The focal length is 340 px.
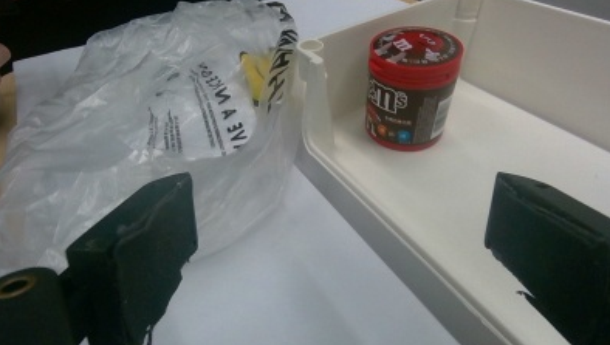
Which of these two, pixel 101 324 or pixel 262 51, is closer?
pixel 101 324

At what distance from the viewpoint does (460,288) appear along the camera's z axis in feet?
0.533

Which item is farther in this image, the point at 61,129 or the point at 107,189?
the point at 61,129

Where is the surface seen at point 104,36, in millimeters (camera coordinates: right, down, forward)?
(-238, -162, 400)

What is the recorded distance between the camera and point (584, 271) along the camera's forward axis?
63 millimetres

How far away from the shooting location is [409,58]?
219mm

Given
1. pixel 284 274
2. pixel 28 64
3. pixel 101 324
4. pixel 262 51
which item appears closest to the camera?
pixel 101 324

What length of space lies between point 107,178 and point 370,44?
203mm

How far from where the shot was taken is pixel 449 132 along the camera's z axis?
27.7cm

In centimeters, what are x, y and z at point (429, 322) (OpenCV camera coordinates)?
(6.6, 8.0, 17.7)

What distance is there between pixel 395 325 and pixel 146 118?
26.8 cm

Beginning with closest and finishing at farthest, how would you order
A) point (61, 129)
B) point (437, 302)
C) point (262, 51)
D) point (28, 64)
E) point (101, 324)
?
point (101, 324) → point (437, 302) → point (61, 129) → point (262, 51) → point (28, 64)

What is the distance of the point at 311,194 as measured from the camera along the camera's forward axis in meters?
0.241

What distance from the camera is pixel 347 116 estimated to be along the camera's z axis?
11.65 inches

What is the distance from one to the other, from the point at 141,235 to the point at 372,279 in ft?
0.511

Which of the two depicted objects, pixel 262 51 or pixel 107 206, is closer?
pixel 107 206

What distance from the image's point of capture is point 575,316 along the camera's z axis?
0.217 feet

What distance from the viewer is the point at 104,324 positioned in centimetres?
6.3

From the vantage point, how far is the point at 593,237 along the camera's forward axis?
2.42 inches

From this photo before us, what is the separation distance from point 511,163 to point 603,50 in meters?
0.099

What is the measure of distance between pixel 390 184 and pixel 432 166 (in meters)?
0.039

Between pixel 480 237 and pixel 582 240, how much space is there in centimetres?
15.9

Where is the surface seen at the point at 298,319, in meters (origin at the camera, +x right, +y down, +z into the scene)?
(-0.004, 0.079, 0.182)
